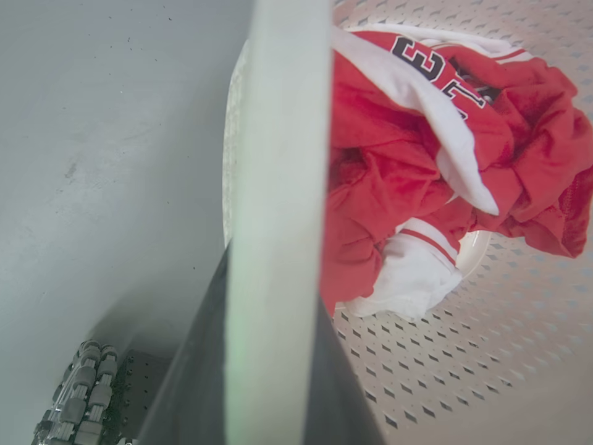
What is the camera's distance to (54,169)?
19.0 centimetres

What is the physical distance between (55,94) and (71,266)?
12.2 cm

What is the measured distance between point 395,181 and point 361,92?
4.9cm

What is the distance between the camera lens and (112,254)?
0.220 metres

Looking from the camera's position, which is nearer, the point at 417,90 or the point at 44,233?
the point at 417,90

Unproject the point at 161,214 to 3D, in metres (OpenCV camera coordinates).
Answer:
(-0.104, -0.006, 0.226)

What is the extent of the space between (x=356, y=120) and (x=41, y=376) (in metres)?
0.304

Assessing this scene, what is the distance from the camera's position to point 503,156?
0.182 metres

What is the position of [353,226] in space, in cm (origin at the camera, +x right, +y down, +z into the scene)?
(3.1, 0.2, 16.9)

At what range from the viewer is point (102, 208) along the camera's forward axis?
209mm

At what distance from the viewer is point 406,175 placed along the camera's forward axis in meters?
0.165

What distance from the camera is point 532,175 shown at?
0.180 meters

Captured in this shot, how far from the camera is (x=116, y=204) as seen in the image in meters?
0.211

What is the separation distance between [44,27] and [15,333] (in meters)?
0.220

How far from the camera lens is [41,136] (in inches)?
7.20

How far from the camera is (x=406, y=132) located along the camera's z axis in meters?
0.161

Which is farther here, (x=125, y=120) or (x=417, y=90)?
(x=125, y=120)

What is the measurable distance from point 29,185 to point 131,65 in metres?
0.108

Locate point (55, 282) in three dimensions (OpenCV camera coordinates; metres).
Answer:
(-0.180, 0.045, 0.209)

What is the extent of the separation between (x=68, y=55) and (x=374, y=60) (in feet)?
0.627
